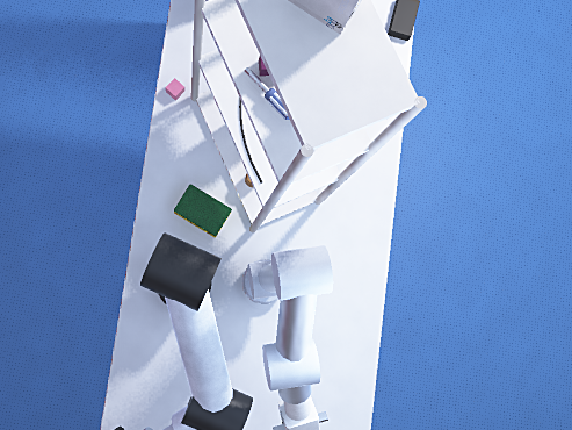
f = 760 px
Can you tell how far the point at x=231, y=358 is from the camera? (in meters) Approx. 1.59 meters.
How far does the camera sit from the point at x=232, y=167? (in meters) Approx. 1.63 meters.
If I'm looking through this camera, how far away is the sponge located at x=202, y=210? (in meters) Approx. 1.60 meters.
